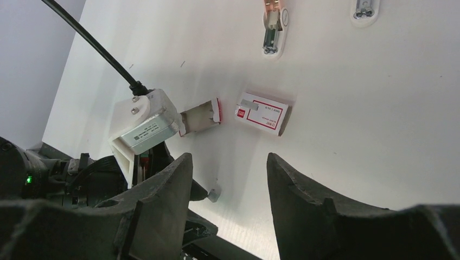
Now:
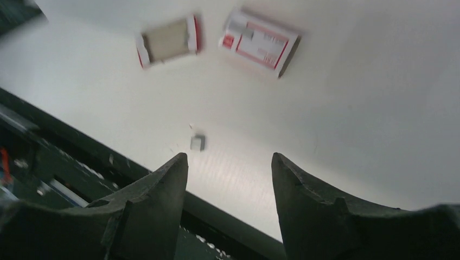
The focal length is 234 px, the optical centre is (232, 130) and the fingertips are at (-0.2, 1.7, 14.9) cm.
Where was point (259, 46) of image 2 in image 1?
[262, 115]
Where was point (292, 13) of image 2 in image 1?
[283, 90]
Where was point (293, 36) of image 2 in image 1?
[285, 106]
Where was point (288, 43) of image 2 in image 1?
[282, 111]
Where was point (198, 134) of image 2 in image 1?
[215, 187]
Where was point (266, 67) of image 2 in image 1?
[269, 129]
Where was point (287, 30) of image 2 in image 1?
[280, 102]
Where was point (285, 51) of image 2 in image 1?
[280, 117]
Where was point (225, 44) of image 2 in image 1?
[239, 115]
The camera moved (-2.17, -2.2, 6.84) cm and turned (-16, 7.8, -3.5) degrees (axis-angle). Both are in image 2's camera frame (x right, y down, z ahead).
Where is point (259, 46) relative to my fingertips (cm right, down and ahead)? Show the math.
Same point in image 1: (262, 115)
Lens distortion: small
With the camera's turn undone = (262, 115) rotated by (16, -7.8, 3.5) degrees = (234, 48)
Disparity in x = 234 - 259 = -25 px
Pixels from centre = 234 - 232 = 2 px
Depth = (focal length * move right - pixels from centre * move ahead) / disparity = (234 * (-2.17) - 2 * 6.84) / (-25) = (-507.78 - 13.68) / (-25) = -521.46 / (-25) = 20.9 cm
Right of the camera = (x - centre x) * depth / focal length = (259 - 232) * 20.9 / 234 = 2.4 cm
Down from the camera = (y - centre y) * depth / focal length = (46 - 130) * 20.9 / 234 = -7.5 cm
From the fingertips = (right, down, depth) - fingertips = (2.4, -7.5, 20.9) - (-0.2, 1.7, 14.9) = (2.6, -9.2, 6.0) cm
Between the fingers? no
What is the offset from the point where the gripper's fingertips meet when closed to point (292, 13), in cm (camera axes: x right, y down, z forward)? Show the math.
Same point in image 1: (283, 90)
Lens distortion: small
With the camera's turn undone = (283, 90) rotated by (16, -7.8, 3.5) degrees = (258, 22)
Disparity in x = 258 - 292 = -34 px
Pixels from centre = 258 - 232 = 26 px
Depth = (focal length * move right - pixels from centre * move ahead) / disparity = (234 * (-2.17) - 26 * 6.84) / (-34) = (-507.78 - 177.84) / (-34) = -685.62 / (-34) = 20.2 cm
Right of the camera = (x - centre x) * depth / focal length = (292 - 232) * 20.2 / 234 = 5.2 cm
Down from the camera = (y - centre y) * depth / focal length = (13 - 130) * 20.2 / 234 = -10.1 cm
From the fingertips = (right, down, depth) - fingertips = (5.2, -10.1, 20.2) - (-0.2, 1.7, 14.9) = (5.4, -11.8, 5.3) cm
Between the fingers? no
